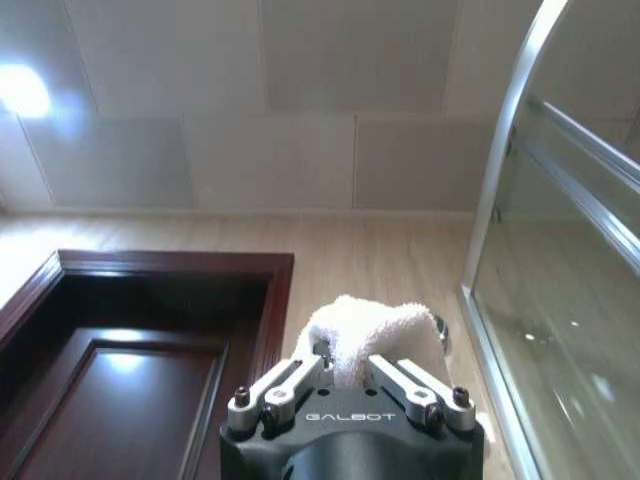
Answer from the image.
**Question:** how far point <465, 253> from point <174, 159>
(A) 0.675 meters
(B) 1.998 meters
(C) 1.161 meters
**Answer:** (C) 1.161 meters

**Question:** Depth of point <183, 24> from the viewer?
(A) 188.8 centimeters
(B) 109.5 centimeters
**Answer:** (B) 109.5 centimeters

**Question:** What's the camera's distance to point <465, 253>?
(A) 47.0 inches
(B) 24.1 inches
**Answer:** (A) 47.0 inches

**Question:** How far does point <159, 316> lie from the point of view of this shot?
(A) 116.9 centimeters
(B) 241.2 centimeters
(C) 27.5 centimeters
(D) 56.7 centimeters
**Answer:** (A) 116.9 centimeters

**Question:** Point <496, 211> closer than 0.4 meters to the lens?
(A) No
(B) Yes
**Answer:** (A) No

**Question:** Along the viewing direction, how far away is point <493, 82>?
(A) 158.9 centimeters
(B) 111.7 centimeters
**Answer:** (B) 111.7 centimeters

